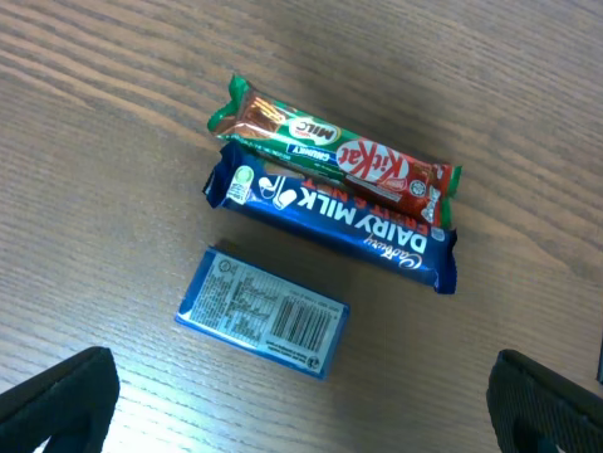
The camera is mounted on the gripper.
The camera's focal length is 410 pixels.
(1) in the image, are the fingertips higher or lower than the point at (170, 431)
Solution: higher
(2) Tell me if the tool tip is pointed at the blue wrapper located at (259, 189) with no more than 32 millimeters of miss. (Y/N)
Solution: Y
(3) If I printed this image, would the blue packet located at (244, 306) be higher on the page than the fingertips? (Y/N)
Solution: Y
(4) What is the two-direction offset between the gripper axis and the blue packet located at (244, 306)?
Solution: left 25 millimeters, down 47 millimeters
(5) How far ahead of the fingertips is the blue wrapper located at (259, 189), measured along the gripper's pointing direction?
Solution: 128 millimeters
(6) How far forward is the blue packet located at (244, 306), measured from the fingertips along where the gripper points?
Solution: 87 millimeters
